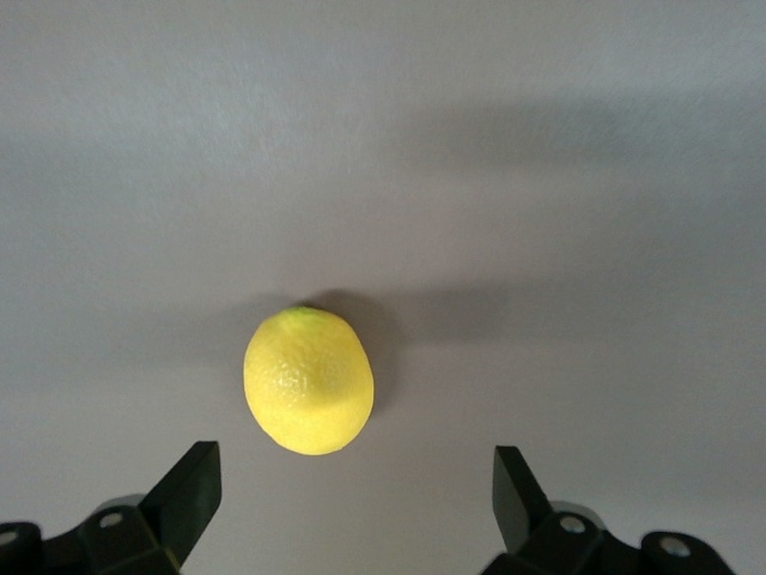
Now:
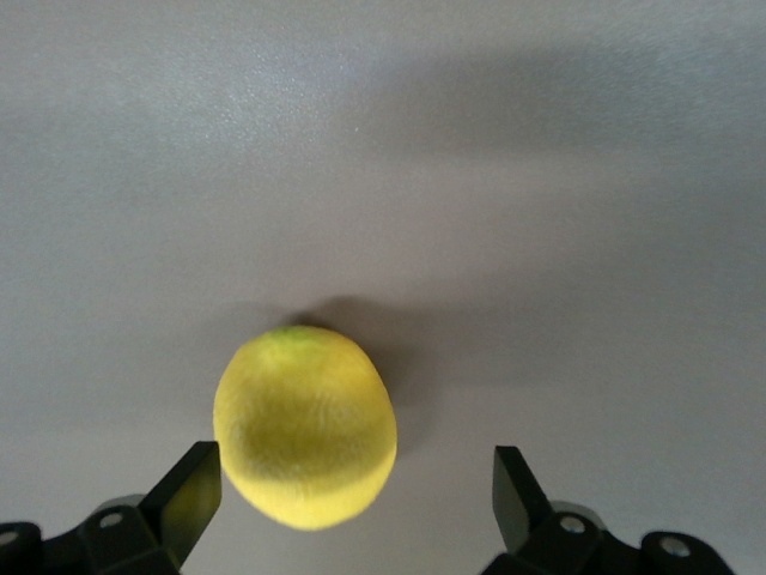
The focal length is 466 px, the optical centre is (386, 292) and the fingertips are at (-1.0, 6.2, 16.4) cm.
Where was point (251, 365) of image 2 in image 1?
[274, 331]
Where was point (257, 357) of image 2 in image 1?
[278, 326]
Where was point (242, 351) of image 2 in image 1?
[265, 322]
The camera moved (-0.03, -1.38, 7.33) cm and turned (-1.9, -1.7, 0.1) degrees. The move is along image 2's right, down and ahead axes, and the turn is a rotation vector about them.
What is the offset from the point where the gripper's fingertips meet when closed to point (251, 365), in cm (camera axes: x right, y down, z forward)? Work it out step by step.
Match in image 1: (274, 331)
Lens distortion: small
Corrected for the turn = (274, 331) rotated by (1.9, 1.7, -0.1) degrees = (289, 315)
Disparity in y = 315 − 365 = -50 px
Pixels from centre = 315 − 292 = 23 px
Depth = (focal length × move down − pixels from centre × move ahead) ÷ disparity = (466 × (-1.38) − 23 × 7.33) ÷ (-50) = (-643.08 − 168.59) ÷ (-50) = -811.67 ÷ (-50) = 16.2 cm
Right of the camera = (x − centre x) × depth ÷ focal length = (251 − 386) × 16.2 ÷ 466 = -4.7 cm
Down from the camera = (y − centre y) × depth ÷ focal length = (365 − 292) × 16.2 ÷ 466 = 2.5 cm
Offset = (right, down, depth) − fingertips = (-4.7, 2.5, 16.2) − (-1.0, 6.2, 16.4) = (-3.7, -3.7, -0.2) cm
Is that point where the fingertips would close? no
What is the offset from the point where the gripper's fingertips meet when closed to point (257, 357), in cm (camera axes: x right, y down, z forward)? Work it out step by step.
Match in image 1: (278, 326)
Lens distortion: small
Corrected for the turn = (278, 326) rotated by (1.9, 1.7, -0.1) degrees = (293, 311)
Disparity in y = 311 − 357 = -46 px
Pixels from centre = 311 − 292 = 19 px
Depth = (focal length × move down − pixels from centre × move ahead) ÷ disparity = (466 × (-1.38) − 19 × 7.33) ÷ (-46) = (-643.08 − 139.27) ÷ (-46) = -782.35 ÷ (-46) = 17.0 cm
Right of the camera = (x − centre x) × depth ÷ focal length = (257 − 386) × 17.0 ÷ 466 = -4.7 cm
Down from the camera = (y − centre y) × depth ÷ focal length = (357 − 292) × 17.0 ÷ 466 = 2.4 cm
Offset = (right, down, depth) − fingertips = (-4.7, 2.4, 17.0) − (-1.0, 6.2, 16.4) = (-3.7, -3.8, 0.6) cm
Is that point where the fingertips would close? no
